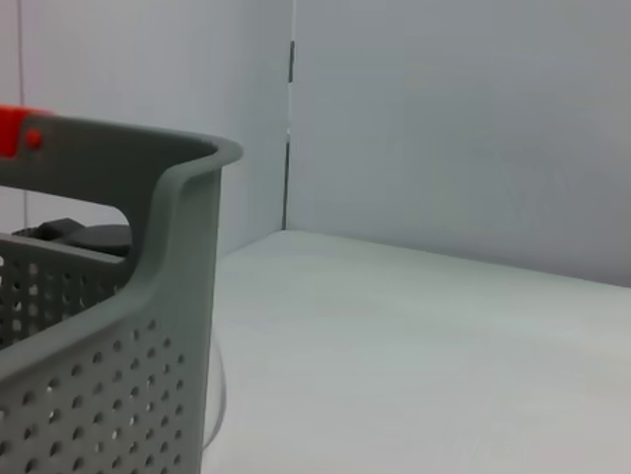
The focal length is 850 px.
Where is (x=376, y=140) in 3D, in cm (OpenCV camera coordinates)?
(6.4, -10.0, 88.6)

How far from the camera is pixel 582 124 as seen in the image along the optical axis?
2.669ft

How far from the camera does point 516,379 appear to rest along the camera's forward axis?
583 millimetres

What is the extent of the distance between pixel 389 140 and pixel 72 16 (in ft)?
1.26

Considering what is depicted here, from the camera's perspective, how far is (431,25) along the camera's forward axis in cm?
84.2

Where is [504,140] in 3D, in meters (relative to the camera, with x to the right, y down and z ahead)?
(0.185, -0.095, 0.841)

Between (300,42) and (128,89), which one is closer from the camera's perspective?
(128,89)

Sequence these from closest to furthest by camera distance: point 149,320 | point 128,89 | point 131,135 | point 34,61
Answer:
point 149,320 → point 131,135 → point 34,61 → point 128,89

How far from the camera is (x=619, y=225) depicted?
2.695ft

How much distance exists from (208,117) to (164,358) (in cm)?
49.7

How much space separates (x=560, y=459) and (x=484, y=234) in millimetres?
401

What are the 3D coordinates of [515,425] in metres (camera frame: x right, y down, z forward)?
(0.120, 0.113, 0.522)

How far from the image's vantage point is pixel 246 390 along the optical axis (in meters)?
0.55

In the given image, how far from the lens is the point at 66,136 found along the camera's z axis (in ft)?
1.26

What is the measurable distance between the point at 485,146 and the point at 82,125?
545 millimetres

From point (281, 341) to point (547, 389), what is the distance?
0.19 metres

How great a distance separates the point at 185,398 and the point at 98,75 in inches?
14.58

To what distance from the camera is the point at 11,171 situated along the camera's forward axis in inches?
15.69

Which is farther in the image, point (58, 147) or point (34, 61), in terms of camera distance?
point (34, 61)

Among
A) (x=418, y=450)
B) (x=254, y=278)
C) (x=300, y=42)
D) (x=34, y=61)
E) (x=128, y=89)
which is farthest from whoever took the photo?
(x=300, y=42)

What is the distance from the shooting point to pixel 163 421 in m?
0.31

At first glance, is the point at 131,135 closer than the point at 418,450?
Yes

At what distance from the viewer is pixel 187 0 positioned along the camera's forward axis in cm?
71.6
